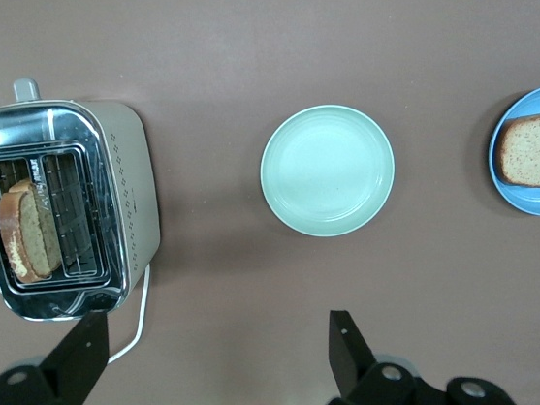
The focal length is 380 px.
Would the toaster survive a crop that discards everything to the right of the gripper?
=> yes
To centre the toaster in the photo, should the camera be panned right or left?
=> left
